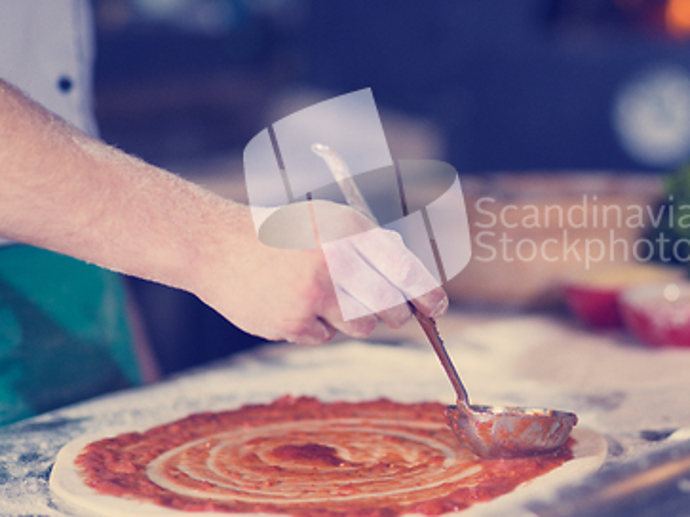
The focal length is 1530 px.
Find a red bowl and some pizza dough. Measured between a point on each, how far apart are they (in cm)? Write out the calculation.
Red bowl: pixel (687, 312), depth ≈ 142.8 cm
Pizza dough: pixel (301, 474), depth ≈ 106.7 cm
Difference in the image plane ≈ 33.1 cm
Depth difference = 142.8 - 106.7 = 36.1 cm
Distance = √(difference in the image plane² + depth difference²) = √(33.1² + 36.1²) = 49.0 cm
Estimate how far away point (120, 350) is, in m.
1.36
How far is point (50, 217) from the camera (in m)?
1.07
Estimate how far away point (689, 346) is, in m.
1.45
